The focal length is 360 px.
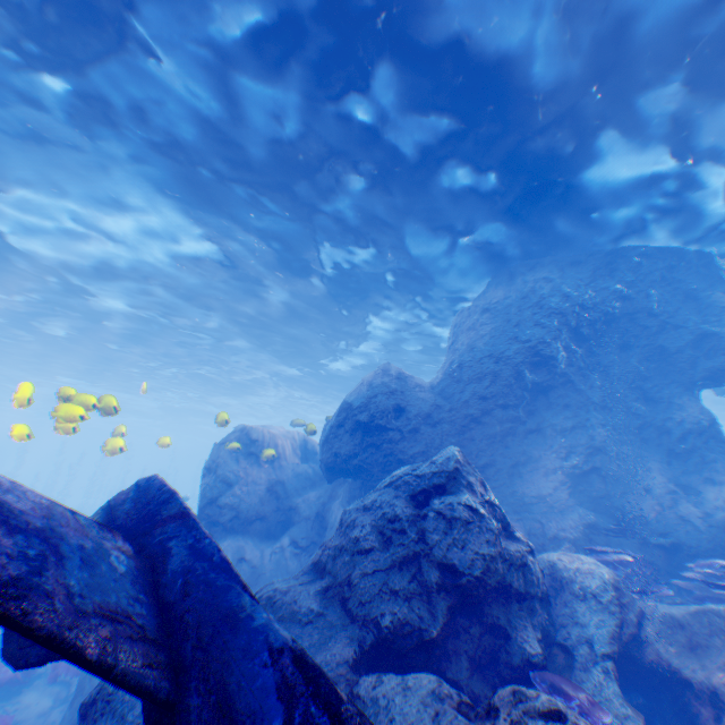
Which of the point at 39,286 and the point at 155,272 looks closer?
the point at 155,272

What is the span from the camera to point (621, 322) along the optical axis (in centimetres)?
1223

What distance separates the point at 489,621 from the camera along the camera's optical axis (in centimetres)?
533

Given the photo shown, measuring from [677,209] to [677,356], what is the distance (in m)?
4.56

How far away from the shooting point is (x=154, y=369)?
97.0 feet

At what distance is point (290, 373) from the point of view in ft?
92.8

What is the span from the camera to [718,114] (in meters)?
8.19

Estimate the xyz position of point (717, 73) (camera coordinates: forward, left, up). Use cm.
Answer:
(741, -726, 592)

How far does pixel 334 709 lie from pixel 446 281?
14.5m

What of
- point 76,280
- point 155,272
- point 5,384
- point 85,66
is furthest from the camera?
point 5,384

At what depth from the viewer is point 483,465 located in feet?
36.5

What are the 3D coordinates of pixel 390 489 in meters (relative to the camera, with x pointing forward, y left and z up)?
(6.55, -0.50, -2.30)

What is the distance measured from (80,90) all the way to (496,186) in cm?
1070

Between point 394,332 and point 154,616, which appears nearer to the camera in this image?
point 154,616

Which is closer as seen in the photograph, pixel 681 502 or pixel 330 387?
pixel 681 502

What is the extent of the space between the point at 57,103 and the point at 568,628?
15.5m

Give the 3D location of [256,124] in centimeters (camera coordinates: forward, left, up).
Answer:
(904, 264, 595)

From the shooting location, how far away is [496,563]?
530cm

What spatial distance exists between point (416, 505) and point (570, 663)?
3.12 metres

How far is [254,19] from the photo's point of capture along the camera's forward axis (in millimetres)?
7023

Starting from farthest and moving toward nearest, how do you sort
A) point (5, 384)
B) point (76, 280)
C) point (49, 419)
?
1. point (49, 419)
2. point (5, 384)
3. point (76, 280)

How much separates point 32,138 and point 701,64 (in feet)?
52.3

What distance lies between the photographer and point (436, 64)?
24.8ft
